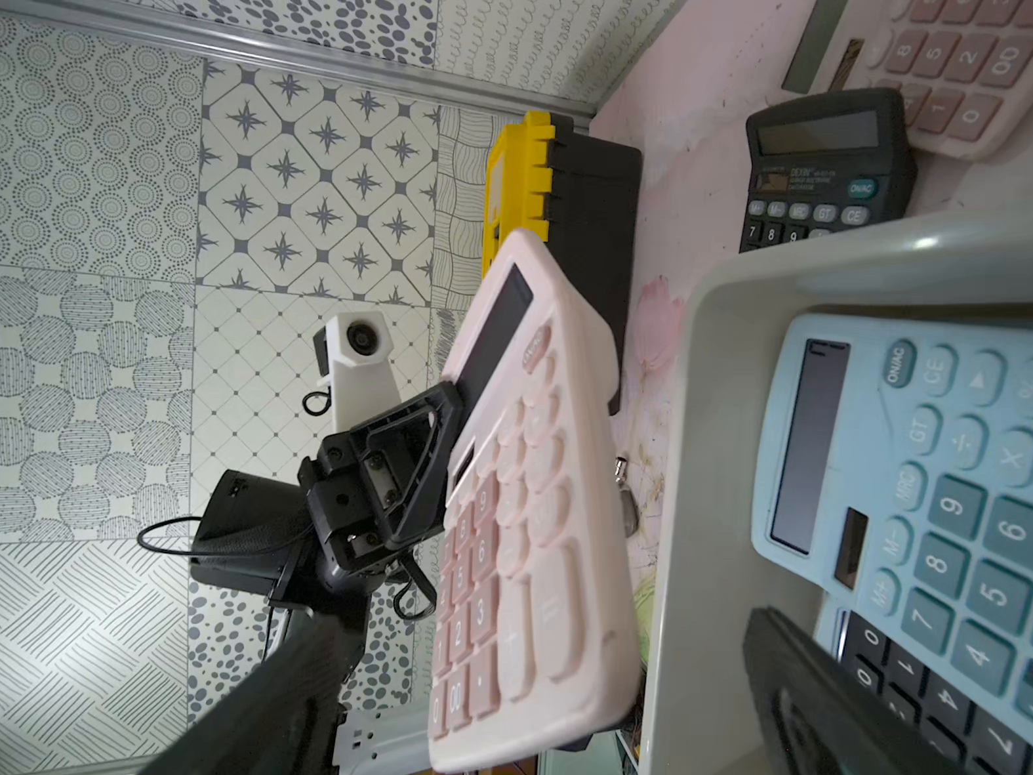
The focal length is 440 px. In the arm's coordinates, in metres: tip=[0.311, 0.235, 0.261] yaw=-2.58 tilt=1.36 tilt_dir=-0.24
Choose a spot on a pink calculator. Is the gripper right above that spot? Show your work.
Pink calculator: pixel (538, 657)
Spot straight below the gripper: (544, 636)
Gap right in the image ~ -0.003 m
Gap up in the image ~ -0.005 m
Image right, in the arm's axes = (cos(yaw), sin(yaw)) = (cos(-2.58), sin(-2.58)) = (-0.846, -0.533)
Image up, in the arm's axes = (-sin(yaw), cos(yaw)) = (0.533, -0.846)
Move = gap right * image right + gap up * image up = -0.003 * (-0.846, -0.533) + (-0.005) * (0.533, -0.846) = (0.000, 0.006) m
Target = tip + move = (0.311, 0.235) + (0.000, 0.006) = (0.311, 0.241) m
Distance to move = sqrt(0.000**2 + 0.006**2) = 0.006 m
Lined up (within 0.02 m)? 0.006 < 0.02, so yes
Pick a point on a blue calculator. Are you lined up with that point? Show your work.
Blue calculator: pixel (966, 471)
Spot straight below the gripper: (544, 636)
Gap right in the image ~ -0.004 m
Gap up in the image ~ 0.040 m
Image right, in the arm's axes = (cos(yaw), sin(yaw)) = (cos(-2.58), sin(-2.58)) = (-0.846, -0.533)
Image up, in the arm's axes = (-sin(yaw), cos(yaw)) = (0.533, -0.846)
Move = gap right * image right + gap up * image up = -0.004 * (-0.846, -0.533) + 0.040 * (0.533, -0.846) = (0.025, -0.032) m
Target = tip + move = (0.311, 0.235) + (0.025, -0.032) = (0.336, 0.203) m
Distance to move = sqrt(0.025**2 + (-0.032)**2) = 0.041 m
Lined up (within 0.02 m)? 0.041 >= 0.02, so no
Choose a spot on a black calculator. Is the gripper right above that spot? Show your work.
Black calculator: pixel (830, 151)
Spot straight below the gripper: (544, 636)
Gap right in the image ~ -0.055 m, ignoring height (the point only appears right of the landing spot because of the viewpoint)
Gap up in the image ~ 0.235 m
Image right, in the arm's axes = (cos(yaw), sin(yaw)) = (cos(-2.58), sin(-2.58)) = (-0.846, -0.533)
Image up, in the arm's axes = (-sin(yaw), cos(yaw)) = (0.533, -0.846)
Move = gap right * image right + gap up * image up = -0.055 * (-0.846, -0.533) + 0.235 * (0.533, -0.846) = (0.172, -0.169) m
Target = tip + move = (0.311, 0.235) + (0.172, -0.169) = (0.483, 0.066) m
Distance to move = sqrt(0.172**2 + (-0.169)**2) = 0.241 m
Lined up (within 0.02 m)? 0.241 >= 0.02, so no
